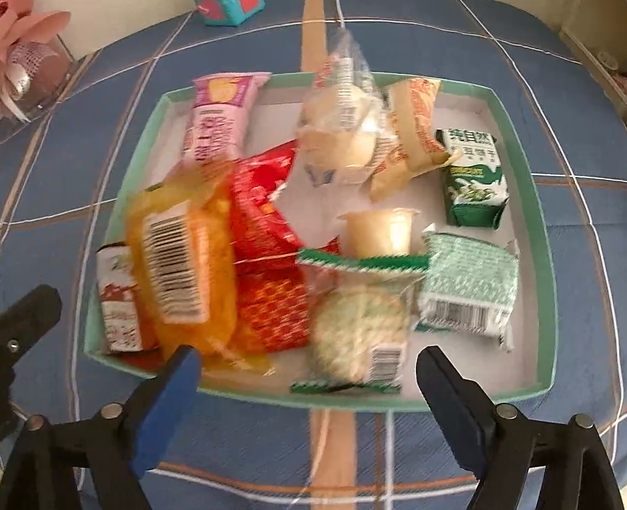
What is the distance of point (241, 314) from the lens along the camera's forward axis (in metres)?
0.167

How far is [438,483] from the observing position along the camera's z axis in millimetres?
134

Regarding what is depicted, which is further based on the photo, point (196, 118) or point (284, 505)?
point (196, 118)

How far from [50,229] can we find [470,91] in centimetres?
42.4

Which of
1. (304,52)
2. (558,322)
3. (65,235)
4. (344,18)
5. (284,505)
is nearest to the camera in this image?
(284,505)

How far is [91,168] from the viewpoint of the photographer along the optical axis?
9.91 inches

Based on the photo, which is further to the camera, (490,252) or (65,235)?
(65,235)

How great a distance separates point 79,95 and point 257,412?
50.1 centimetres

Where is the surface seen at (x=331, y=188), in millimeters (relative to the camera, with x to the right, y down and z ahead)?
(13, -46, 207)

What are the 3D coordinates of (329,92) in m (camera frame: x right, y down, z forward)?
(0.009, -0.092, 0.155)

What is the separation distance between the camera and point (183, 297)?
4.73 inches

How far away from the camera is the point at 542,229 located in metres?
0.155

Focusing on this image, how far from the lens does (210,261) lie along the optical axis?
128mm

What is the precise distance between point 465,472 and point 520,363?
0.077 meters

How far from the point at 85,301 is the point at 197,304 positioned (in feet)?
0.531

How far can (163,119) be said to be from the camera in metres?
0.233

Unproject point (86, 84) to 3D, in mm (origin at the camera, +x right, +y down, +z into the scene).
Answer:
(-357, -276, 327)

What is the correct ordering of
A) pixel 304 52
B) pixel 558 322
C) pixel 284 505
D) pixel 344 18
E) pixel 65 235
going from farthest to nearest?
pixel 344 18 → pixel 304 52 → pixel 65 235 → pixel 558 322 → pixel 284 505

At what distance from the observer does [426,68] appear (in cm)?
24.8

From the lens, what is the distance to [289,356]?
170 millimetres

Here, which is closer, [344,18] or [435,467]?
[435,467]
